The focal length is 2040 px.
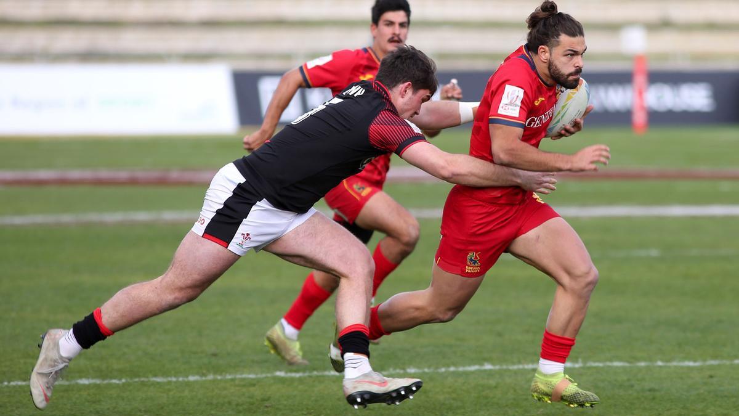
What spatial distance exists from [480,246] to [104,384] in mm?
2733

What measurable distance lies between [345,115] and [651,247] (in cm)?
1379

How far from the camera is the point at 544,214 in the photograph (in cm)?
1223

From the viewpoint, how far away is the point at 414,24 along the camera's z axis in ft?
260

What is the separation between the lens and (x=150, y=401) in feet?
40.9

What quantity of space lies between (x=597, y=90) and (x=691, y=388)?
45.0 meters

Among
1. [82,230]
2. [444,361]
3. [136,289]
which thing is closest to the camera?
[136,289]

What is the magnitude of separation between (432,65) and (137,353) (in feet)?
14.8

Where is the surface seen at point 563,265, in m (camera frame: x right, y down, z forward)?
(1.13, 0.33, 11.88)

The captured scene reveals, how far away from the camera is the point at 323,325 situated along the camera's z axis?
17234 mm

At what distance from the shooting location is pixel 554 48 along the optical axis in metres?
11.5

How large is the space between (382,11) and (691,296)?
4.53m

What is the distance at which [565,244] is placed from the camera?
11.9m

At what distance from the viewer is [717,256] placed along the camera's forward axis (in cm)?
2320

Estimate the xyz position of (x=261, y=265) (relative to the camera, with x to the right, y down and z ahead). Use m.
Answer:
(-1.21, 0.65, 22.92)

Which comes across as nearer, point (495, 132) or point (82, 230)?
point (495, 132)

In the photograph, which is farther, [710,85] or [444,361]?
[710,85]

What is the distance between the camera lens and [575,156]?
10937mm

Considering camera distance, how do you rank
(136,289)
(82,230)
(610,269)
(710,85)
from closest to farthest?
1. (136,289)
2. (610,269)
3. (82,230)
4. (710,85)

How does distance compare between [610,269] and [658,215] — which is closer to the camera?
[610,269]

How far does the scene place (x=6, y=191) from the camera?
3441cm

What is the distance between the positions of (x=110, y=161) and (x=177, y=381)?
30.4m

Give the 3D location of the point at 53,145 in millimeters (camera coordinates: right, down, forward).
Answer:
(-7515, -1481, 48687)
